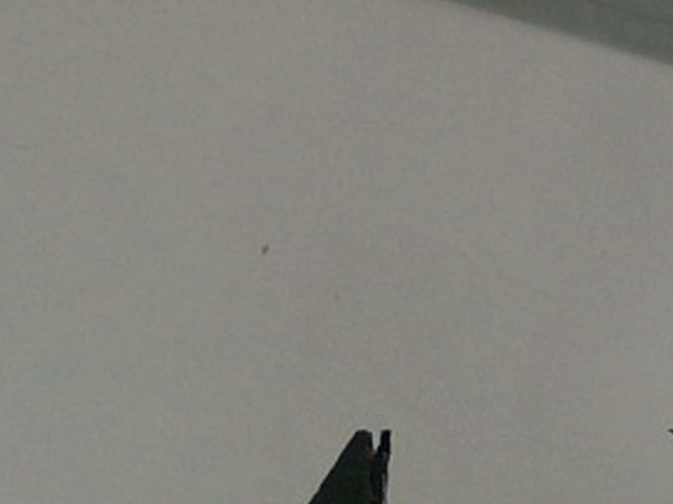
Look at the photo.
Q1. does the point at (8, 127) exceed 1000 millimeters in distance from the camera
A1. Nope.

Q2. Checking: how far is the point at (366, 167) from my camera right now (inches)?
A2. 32 inches.

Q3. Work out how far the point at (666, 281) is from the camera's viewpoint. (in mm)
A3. 782 millimeters.

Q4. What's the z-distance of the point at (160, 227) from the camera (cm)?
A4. 81 centimeters.

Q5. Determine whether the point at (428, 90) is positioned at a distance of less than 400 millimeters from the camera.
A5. Nope.

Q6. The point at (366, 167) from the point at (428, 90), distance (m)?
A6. 0.08 meters.

